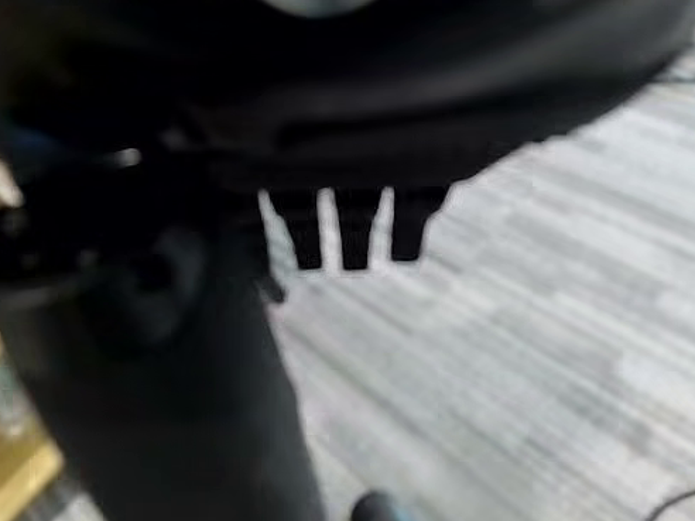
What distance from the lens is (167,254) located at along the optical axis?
0.064m

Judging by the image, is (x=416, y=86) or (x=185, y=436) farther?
(x=185, y=436)

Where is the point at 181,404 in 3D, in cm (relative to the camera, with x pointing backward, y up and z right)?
(-7.1, -2.4, -2.8)

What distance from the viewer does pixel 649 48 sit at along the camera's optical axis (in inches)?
2.12

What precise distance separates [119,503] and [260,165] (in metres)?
0.067

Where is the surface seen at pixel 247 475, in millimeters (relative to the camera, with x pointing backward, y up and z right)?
(-82, -42, -20)

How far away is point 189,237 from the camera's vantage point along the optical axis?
0.224 ft

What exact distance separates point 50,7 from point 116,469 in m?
0.070

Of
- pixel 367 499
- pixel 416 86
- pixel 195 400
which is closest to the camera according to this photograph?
pixel 416 86

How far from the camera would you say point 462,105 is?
2.15 inches

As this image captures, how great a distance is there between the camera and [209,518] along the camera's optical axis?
82 millimetres

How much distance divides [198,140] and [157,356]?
0.111ft

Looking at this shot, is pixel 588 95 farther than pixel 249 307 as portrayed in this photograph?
No

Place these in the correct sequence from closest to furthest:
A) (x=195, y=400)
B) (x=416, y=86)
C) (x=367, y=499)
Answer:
1. (x=416, y=86)
2. (x=195, y=400)
3. (x=367, y=499)

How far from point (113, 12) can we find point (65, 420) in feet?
0.199

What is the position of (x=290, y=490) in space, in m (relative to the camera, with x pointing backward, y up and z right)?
(-0.092, -0.051, -0.013)

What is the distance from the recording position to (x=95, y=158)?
0.212 ft

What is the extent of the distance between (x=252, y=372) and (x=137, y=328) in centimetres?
2.5

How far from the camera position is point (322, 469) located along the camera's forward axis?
0.524 metres

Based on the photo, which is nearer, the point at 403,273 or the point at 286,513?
the point at 286,513

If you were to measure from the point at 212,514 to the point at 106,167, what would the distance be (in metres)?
0.067

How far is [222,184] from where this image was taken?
7.2cm

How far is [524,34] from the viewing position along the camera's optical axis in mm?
47
